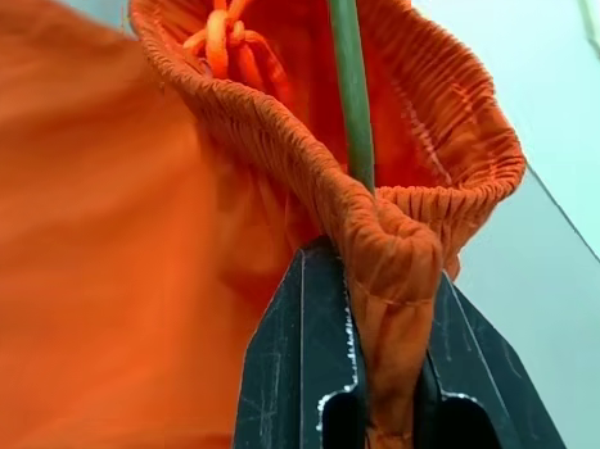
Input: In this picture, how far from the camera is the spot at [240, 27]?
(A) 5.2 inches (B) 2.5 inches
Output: A
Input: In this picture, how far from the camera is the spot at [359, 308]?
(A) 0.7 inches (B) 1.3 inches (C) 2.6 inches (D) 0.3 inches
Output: C
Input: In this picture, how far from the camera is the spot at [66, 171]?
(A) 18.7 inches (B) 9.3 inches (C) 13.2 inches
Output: B
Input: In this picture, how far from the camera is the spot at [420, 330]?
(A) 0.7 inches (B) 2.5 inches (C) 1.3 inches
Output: B
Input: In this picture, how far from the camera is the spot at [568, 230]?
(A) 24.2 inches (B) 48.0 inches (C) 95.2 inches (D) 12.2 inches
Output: D
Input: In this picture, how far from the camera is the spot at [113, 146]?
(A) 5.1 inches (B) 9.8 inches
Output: B
